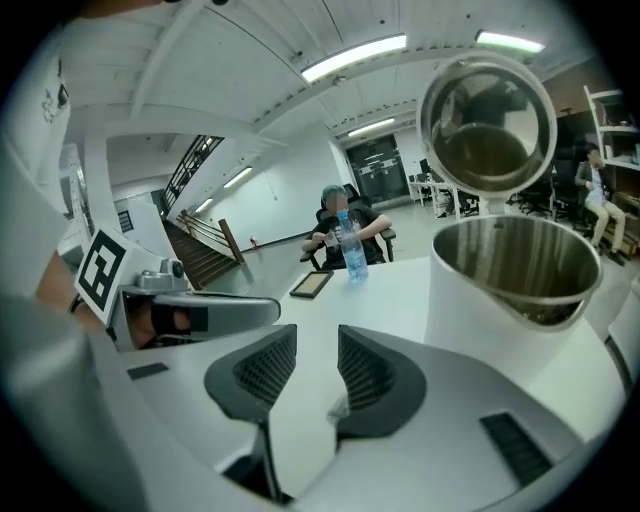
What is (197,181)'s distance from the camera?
3241mm

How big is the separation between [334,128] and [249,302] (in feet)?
15.817

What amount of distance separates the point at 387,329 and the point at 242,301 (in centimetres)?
28.7

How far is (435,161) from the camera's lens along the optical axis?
0.365ft

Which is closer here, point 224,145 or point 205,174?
point 224,145

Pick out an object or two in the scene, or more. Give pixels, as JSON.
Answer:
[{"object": "tiny scrap", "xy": [339, 405]}]

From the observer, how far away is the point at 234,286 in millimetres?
2491

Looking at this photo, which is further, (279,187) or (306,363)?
(279,187)

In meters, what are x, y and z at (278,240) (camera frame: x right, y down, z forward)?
(-1.265, -0.403, 4.618)

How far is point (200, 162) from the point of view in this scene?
3.191 m

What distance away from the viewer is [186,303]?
0.091 meters

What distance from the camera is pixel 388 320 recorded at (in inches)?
11.74

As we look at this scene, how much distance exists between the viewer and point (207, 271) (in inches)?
125.58

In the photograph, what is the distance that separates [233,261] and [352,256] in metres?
4.186

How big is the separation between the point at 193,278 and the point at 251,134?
10.141 feet

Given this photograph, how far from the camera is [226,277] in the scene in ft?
10.184

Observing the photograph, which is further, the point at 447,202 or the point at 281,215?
the point at 281,215

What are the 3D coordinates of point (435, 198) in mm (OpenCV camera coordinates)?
(2594, -1225, 2777)
